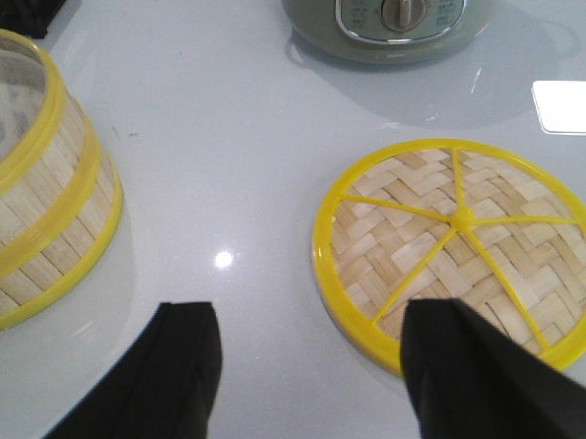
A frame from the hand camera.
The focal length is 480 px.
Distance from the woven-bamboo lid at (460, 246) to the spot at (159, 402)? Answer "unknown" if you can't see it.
About 30.4cm.
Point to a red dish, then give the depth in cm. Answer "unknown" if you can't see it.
unknown
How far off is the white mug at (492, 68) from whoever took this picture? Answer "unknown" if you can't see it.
unknown
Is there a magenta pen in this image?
No.
